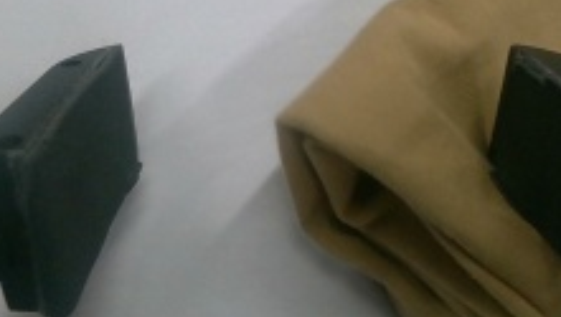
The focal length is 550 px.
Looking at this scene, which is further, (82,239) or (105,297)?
(105,297)

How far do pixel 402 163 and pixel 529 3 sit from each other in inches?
2.28

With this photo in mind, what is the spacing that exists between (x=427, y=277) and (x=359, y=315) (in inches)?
0.85

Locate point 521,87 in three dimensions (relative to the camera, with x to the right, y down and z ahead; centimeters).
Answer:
(4.0, -1.2, 9.1)

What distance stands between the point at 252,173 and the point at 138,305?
33 millimetres

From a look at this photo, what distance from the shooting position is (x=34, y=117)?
71mm

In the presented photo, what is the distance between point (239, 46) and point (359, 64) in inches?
1.40

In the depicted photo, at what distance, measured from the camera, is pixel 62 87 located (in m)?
0.078

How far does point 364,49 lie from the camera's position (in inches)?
3.81

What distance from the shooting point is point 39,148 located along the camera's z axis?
67 millimetres

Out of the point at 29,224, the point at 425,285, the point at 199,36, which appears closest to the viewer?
the point at 29,224

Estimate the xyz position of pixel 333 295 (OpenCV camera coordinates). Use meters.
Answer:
(0.010, 0.027, 0.110)

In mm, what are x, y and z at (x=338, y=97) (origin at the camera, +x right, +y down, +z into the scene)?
(10, -10, 90)

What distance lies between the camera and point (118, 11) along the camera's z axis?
117mm

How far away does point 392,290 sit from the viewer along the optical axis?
0.321 ft

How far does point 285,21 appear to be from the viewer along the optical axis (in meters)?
0.125

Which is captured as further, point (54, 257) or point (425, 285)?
point (425, 285)

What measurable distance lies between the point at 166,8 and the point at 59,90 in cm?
4.8

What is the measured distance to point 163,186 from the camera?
108mm

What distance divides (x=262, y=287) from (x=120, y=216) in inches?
1.19

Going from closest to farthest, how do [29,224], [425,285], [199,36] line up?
[29,224] < [425,285] < [199,36]

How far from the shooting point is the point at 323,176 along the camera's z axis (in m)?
0.094

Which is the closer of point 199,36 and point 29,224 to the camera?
point 29,224
